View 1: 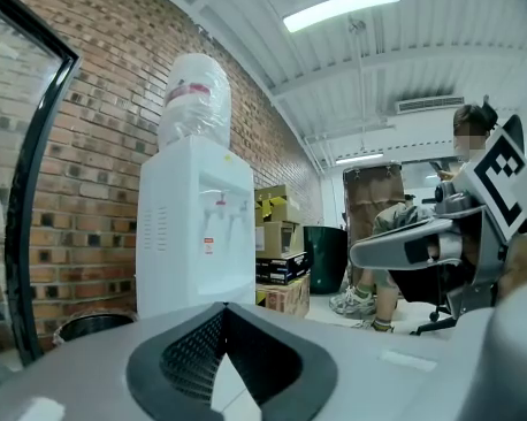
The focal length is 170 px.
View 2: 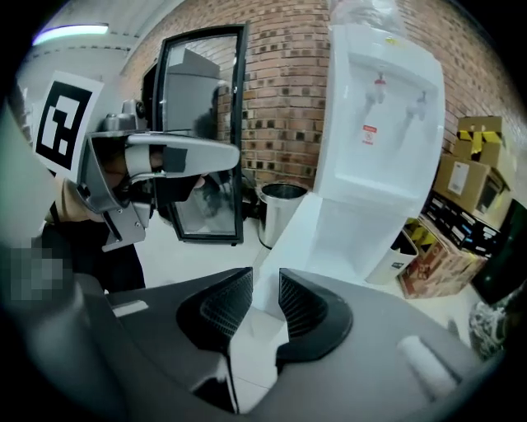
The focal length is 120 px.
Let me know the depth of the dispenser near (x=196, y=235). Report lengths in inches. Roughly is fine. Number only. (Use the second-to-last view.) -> 14
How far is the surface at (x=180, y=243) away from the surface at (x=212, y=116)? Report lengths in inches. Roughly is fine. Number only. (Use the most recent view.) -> 27
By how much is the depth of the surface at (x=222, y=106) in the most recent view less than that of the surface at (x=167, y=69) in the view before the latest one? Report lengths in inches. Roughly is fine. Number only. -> 15
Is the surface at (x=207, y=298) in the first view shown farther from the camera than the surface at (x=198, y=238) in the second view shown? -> no
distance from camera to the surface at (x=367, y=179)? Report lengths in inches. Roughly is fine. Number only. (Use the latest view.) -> 10
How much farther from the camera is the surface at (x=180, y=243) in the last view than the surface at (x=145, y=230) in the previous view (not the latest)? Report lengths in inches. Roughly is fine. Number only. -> 9
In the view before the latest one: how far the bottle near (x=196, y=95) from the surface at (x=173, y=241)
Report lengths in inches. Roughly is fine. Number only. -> 18
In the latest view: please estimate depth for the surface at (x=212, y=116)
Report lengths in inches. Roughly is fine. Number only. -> 16
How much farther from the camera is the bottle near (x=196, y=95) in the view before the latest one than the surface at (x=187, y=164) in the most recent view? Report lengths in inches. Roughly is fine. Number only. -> 15
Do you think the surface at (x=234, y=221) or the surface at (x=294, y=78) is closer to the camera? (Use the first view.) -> surface at (x=234, y=221)
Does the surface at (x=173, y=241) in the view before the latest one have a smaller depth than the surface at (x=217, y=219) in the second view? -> yes
